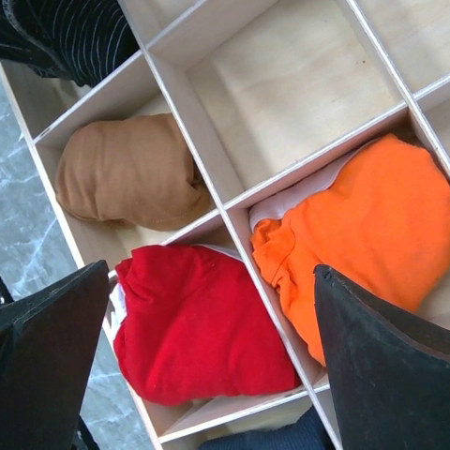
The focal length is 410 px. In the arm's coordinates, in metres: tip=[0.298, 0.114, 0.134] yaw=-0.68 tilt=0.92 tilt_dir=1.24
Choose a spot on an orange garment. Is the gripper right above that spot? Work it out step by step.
Orange garment: pixel (381, 227)
Spot straight below the gripper: (276, 253)
Gap right in the image ≈ 0.055 m
Gap up in the image ≈ 0.015 m
Image right, in the arm's axes = (cos(yaw), sin(yaw)) = (cos(-0.68), sin(-0.68)) = (0.778, -0.629)
Image up, in the arm's axes = (-sin(yaw), cos(yaw)) = (0.629, 0.778)
Move = gap right · image right + gap up · image up = 0.055 · (0.778, -0.629) + 0.015 · (0.629, 0.778) = (0.052, -0.023) m
Target = tip + move = (0.298, 0.114) + (0.052, -0.023) = (0.350, 0.091) m
Length of the move = √(0.052² + (-0.023)²) = 0.057 m
Lined up (within 0.02 m)? 0.057 ≥ 0.02, so no
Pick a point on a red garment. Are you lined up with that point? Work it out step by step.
Red garment: pixel (198, 344)
Spot straight below the gripper: (276, 253)
Gap right in the image ≈ -0.041 m
Gap up in the image ≈ -0.053 m
Image right, in the arm's axes = (cos(yaw), sin(yaw)) = (cos(-0.68), sin(-0.68)) = (0.778, -0.629)
Image up, in the arm's axes = (-sin(yaw), cos(yaw)) = (0.629, 0.778)
Move = gap right · image right + gap up · image up = -0.041 · (0.778, -0.629) + (-0.053) · (0.629, 0.778) = (-0.065, -0.015) m
Target = tip + move = (0.298, 0.114) + (-0.065, -0.015) = (0.233, 0.099) m
Length of the move = √((-0.065)² + (-0.015)²) = 0.067 m
Lined up (within 0.02 m)? 0.067 ≥ 0.02, so no
